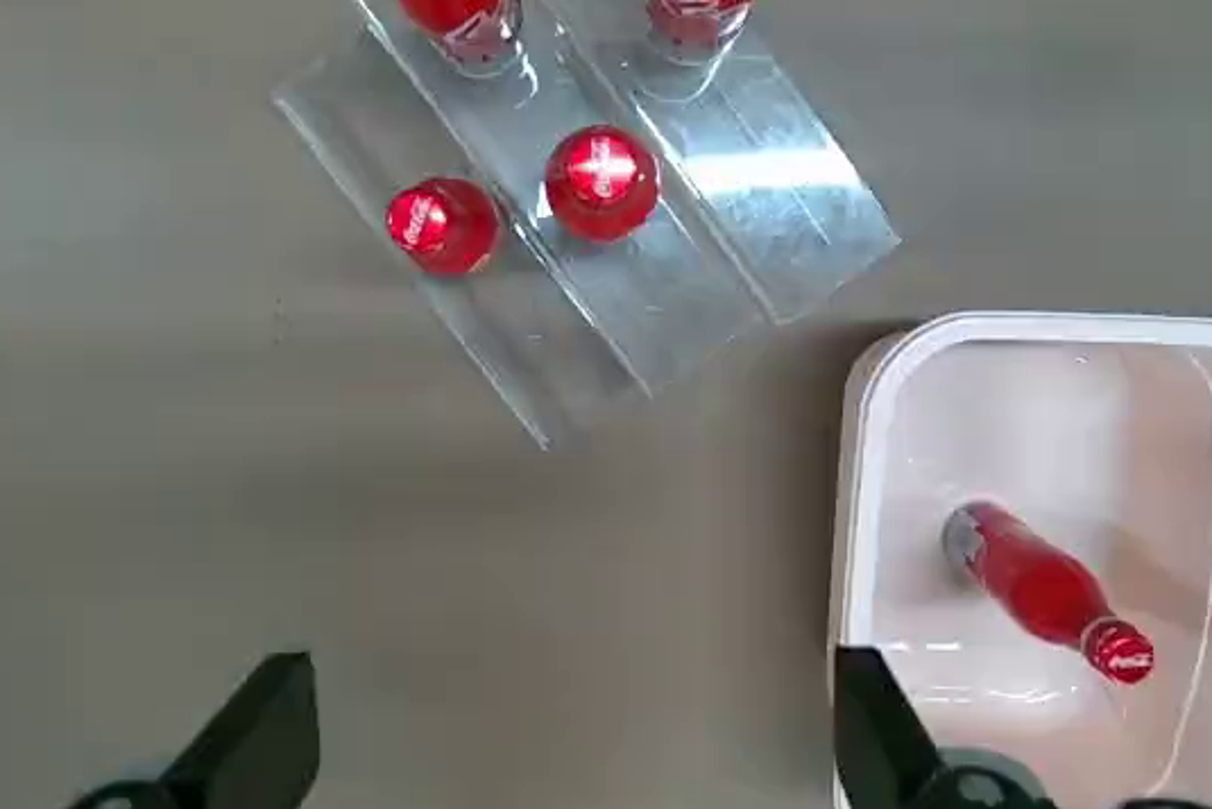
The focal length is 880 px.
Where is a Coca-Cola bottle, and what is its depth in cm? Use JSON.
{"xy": [1045, 590], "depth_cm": 49.3}
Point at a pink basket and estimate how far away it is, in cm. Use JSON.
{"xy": [875, 481], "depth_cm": 46.3}
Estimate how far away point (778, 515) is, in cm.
60.7
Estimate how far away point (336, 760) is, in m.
0.625
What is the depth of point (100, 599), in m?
0.607
